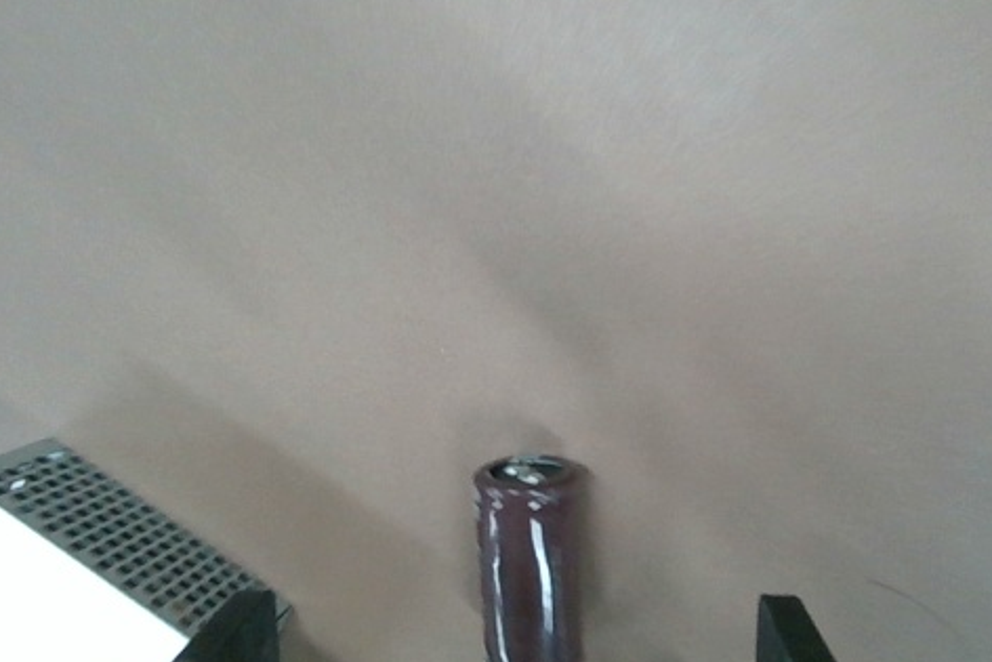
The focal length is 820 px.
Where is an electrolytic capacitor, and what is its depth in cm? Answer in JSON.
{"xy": [526, 572], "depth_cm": 22.9}
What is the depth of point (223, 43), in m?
0.25
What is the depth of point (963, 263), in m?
0.21
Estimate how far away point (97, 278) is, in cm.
26.9
